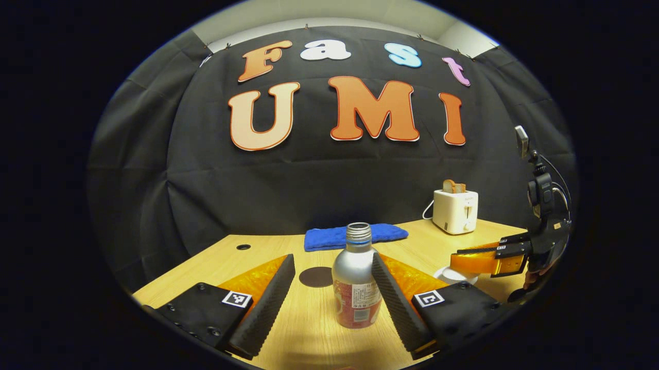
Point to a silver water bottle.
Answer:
[357,277]

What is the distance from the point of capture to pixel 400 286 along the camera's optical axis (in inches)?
3.22

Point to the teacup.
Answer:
(455, 275)

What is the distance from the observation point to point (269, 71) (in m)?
0.507

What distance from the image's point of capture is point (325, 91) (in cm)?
53.8

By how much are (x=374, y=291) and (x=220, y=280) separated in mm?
380

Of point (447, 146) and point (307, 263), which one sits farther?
point (447, 146)

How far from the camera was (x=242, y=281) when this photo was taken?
0.085 m

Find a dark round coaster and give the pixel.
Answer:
(315, 276)

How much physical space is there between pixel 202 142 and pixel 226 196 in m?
0.290

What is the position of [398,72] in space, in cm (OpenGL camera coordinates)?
(33.0, 62.8, -54.6)

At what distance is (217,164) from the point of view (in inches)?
21.76

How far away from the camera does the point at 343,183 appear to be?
615 millimetres

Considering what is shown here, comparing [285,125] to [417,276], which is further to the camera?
[285,125]

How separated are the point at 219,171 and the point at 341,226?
0.561m

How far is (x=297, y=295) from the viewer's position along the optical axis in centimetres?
26.8

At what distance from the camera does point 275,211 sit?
0.608 metres

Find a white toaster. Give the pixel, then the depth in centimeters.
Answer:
[455,209], 45.3 centimeters

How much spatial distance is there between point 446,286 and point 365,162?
1.876ft

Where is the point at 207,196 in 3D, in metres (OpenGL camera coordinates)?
(-0.517, -0.035, -0.562)

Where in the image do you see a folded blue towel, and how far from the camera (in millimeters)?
[331, 238], 549 millimeters
